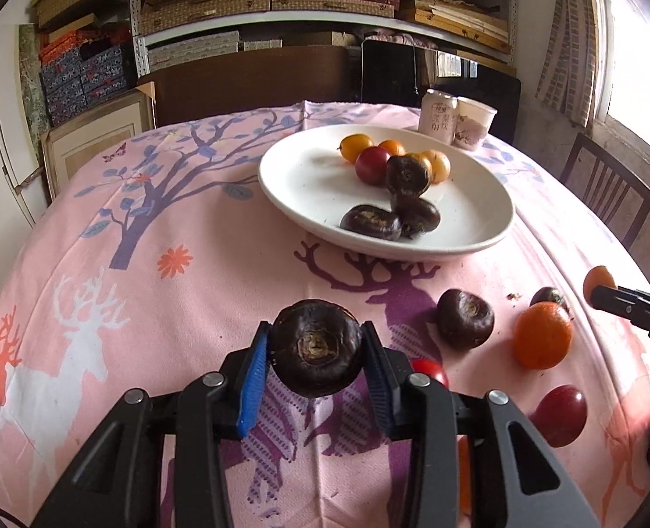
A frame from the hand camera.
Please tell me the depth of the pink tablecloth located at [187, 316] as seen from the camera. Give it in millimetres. around 159 millimetres
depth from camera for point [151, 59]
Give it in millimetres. around 700 millimetres
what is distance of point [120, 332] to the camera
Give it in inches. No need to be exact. around 6 inches
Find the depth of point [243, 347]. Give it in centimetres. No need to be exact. around 15 centimetres
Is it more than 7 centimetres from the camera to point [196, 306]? yes
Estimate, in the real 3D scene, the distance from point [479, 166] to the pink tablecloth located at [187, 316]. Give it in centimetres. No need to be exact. around 34 centimetres
